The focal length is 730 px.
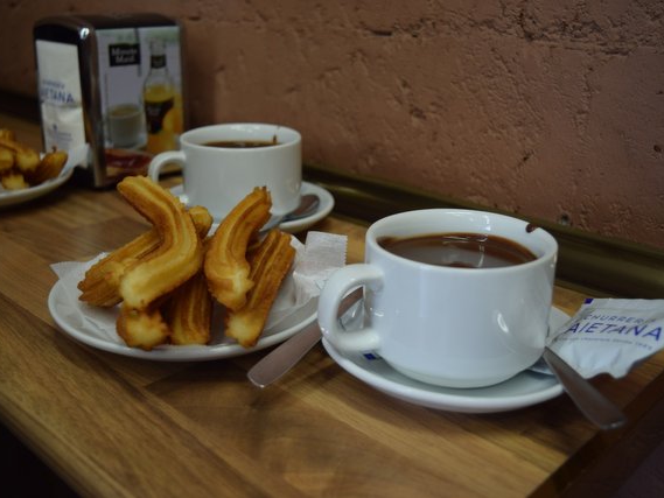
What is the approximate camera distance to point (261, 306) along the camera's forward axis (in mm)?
535

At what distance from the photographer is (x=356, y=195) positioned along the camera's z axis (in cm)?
89

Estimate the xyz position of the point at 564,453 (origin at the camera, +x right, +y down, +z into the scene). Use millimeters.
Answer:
(137, 121, 434)

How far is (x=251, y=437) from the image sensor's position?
0.45m

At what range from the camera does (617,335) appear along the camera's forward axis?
486 millimetres

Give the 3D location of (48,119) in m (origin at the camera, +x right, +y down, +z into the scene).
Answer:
(-0.38, -0.17, 0.97)

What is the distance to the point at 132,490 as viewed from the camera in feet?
1.33

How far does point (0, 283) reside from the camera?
2.21 ft

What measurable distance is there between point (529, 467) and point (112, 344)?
0.29m

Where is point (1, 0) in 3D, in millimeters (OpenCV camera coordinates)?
(-689, -519, 1514)

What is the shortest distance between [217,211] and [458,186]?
0.27 metres

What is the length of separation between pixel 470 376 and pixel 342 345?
0.08 m

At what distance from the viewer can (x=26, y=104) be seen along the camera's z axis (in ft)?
4.71

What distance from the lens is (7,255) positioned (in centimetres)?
74

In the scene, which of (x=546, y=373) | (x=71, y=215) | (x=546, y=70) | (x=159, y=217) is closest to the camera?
(x=546, y=373)

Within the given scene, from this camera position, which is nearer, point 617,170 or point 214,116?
point 617,170

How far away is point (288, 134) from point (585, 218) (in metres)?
0.33

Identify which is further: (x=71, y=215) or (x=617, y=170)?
(x=71, y=215)

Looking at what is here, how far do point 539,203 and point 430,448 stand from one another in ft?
1.25

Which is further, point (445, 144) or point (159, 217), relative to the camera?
point (445, 144)

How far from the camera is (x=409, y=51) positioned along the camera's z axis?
82cm

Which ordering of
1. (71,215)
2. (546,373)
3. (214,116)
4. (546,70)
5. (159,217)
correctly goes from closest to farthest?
(546,373), (159,217), (546,70), (71,215), (214,116)

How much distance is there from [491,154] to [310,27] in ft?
1.00
